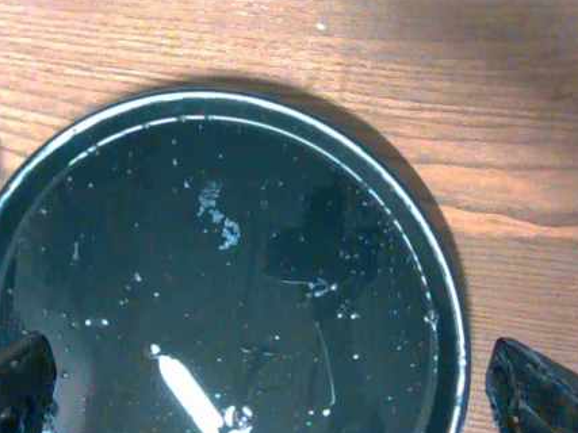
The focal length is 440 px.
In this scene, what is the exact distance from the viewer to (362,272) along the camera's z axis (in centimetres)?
30.5

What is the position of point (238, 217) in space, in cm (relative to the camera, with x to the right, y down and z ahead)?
(-3.6, 0.0, 31.1)

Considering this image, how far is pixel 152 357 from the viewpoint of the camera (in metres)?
0.316

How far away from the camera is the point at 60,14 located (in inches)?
12.85

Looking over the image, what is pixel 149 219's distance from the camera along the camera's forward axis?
31.5 centimetres

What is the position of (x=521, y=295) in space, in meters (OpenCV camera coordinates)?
(0.156, 0.053, 0.302)

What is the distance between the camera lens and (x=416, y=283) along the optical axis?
0.301 m

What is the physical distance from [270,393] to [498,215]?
0.199 meters

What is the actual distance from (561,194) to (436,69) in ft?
0.384

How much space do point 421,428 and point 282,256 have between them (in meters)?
0.150

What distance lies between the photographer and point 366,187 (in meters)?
0.301

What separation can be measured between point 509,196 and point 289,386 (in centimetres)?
19.9

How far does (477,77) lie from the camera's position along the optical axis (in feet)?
0.994

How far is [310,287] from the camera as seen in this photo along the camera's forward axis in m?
0.308

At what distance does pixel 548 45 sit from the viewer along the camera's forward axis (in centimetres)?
29.9

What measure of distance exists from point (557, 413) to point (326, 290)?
232mm

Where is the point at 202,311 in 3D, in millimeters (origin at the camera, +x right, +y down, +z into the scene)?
(-63, 69, 314)

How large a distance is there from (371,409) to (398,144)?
18.4 centimetres
